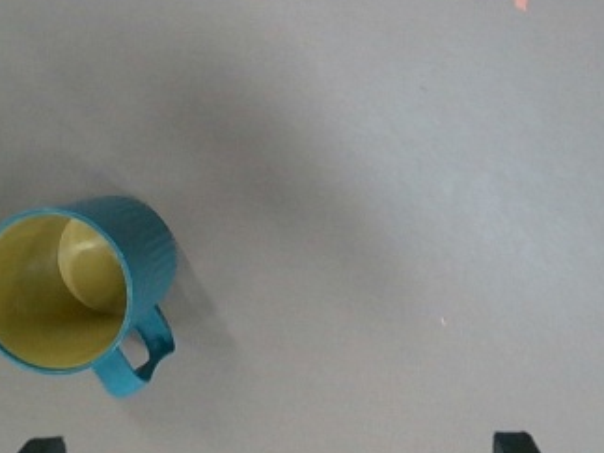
Distance of pixel (49, 142) from the lens (centimetres)? Tell me briefly.
=> Looks like 44.2 cm.
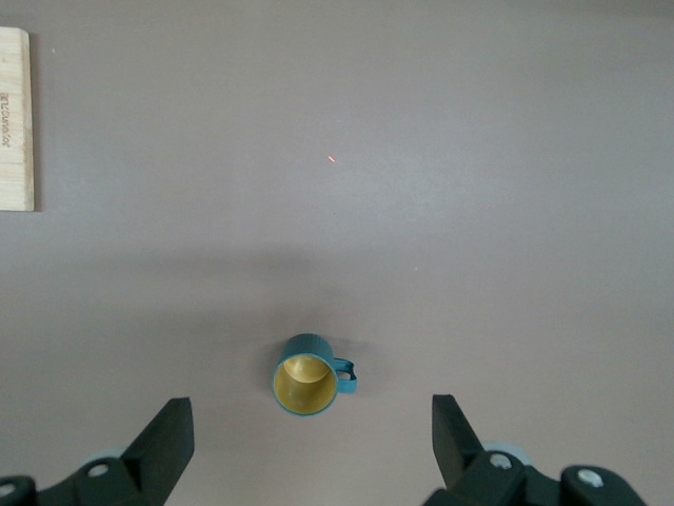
Distance of pixel (130, 280) from the lens (centimetres)? Tell me briefly.
=> Looks like 57.7 cm.
